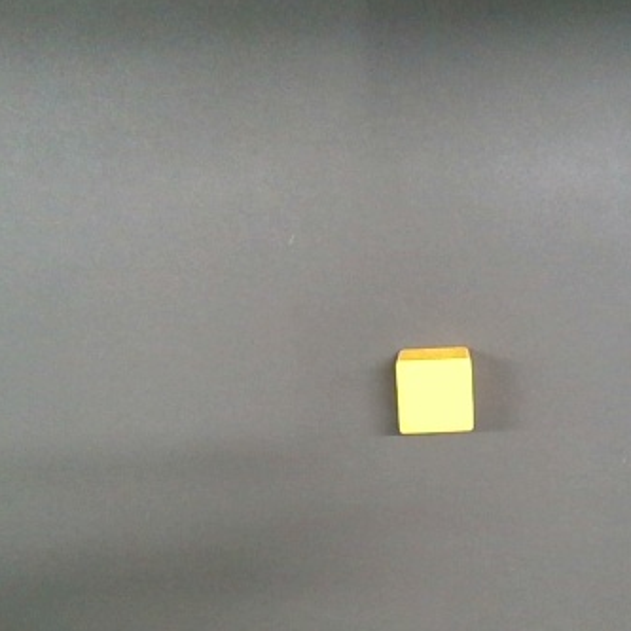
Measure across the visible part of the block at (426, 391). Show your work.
True size ≈ 5.2 cm
Edge pixels: (397, 393), (474, 389)
Size in the image = √((474 - 397)² + (393 - 389)²) = 77 px
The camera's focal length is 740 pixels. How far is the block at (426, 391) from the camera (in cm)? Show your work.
Distance = focal length · true size / size in the image = 740 · 5.2 / 77 = 50.0 cm
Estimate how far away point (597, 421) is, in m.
0.542
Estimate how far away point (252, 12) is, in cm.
48.6
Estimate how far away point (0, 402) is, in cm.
56.1
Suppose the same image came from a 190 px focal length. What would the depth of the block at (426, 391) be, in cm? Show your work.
Distance = focal length · true size / size in the image = 190 · 5.2 / 77 = 12.8 cm
